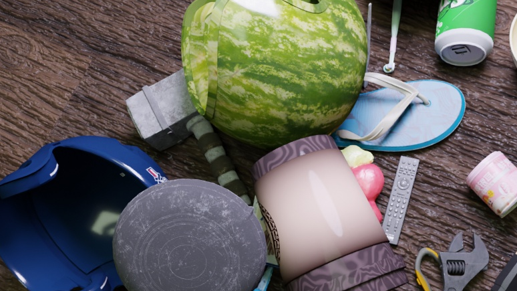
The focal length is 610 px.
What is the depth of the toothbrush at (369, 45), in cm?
90.8
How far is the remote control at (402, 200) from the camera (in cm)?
93.5
